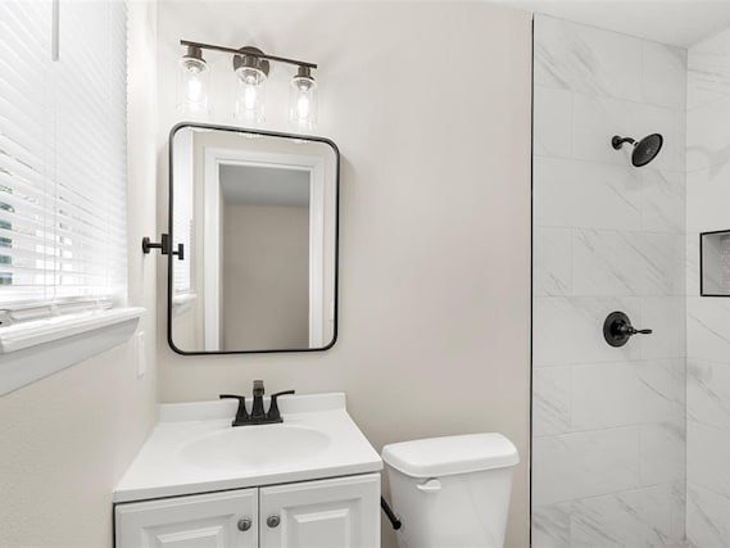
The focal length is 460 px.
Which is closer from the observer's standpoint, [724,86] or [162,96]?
[162,96]

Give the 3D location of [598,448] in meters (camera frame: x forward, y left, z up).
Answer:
(2.05, -1.06, -0.79)

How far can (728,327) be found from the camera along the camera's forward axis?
2.02 metres

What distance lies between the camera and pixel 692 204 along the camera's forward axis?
2187 millimetres

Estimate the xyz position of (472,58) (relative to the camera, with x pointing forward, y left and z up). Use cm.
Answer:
(191, -45, 90)

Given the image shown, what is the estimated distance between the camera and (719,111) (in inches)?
81.7

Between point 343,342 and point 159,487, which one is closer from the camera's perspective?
point 159,487

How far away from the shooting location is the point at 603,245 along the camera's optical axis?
208 centimetres

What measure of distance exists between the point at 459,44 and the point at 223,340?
4.95 feet

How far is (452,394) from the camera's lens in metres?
1.86

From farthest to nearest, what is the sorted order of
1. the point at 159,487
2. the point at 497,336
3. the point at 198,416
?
the point at 497,336, the point at 198,416, the point at 159,487

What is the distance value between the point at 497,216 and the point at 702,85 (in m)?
1.27

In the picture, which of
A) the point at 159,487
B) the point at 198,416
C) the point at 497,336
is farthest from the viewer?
the point at 497,336

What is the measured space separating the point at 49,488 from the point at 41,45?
64cm

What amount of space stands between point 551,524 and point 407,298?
1185mm

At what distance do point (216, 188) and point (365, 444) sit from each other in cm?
100

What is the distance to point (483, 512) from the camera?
1.53 metres

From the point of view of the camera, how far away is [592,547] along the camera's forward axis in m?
2.03

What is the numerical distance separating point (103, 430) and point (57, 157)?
0.55m

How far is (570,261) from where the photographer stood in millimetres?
2026

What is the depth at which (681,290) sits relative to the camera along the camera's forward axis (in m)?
2.20

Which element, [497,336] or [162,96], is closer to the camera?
[162,96]

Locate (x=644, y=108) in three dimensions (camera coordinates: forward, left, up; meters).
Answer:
(2.15, -1.34, 0.79)
